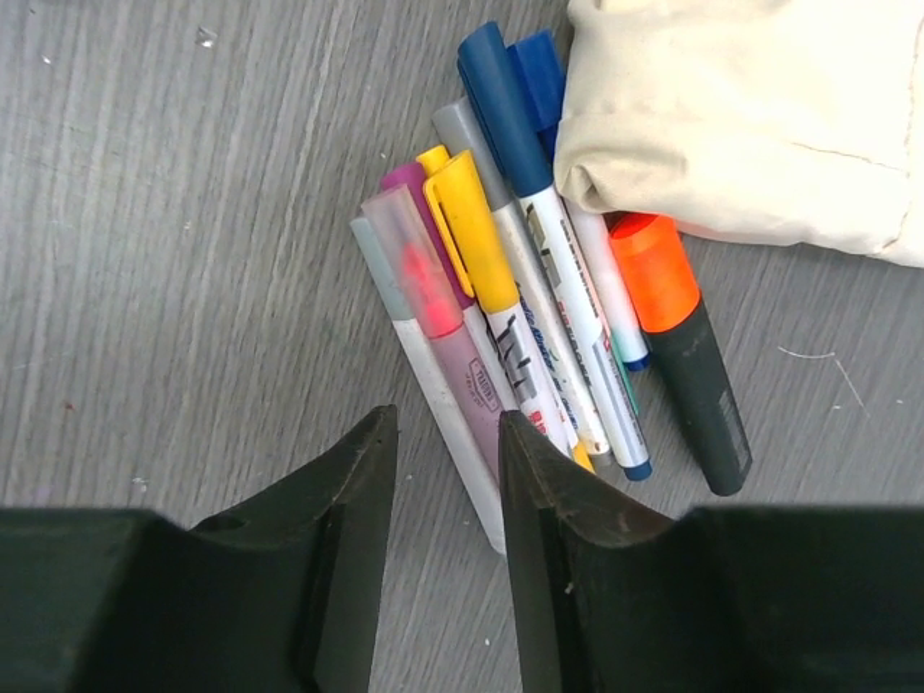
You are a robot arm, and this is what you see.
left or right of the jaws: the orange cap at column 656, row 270 Right.
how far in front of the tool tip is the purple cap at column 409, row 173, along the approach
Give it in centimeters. 4.6 cm.
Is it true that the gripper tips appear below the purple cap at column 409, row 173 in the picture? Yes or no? Yes.
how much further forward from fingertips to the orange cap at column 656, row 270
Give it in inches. 1.7 in.
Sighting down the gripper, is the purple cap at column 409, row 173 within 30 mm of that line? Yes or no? No.
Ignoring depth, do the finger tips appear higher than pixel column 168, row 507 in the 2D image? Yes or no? Yes.
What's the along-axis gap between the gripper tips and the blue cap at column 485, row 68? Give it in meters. 0.061 m.
